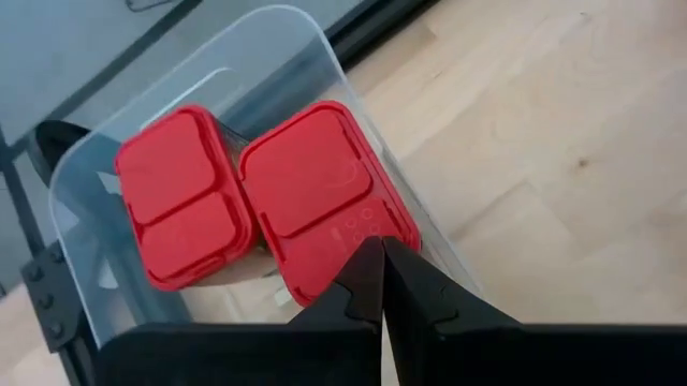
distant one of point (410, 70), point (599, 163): point (410, 70)
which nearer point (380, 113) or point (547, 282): point (547, 282)
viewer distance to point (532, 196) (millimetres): 176
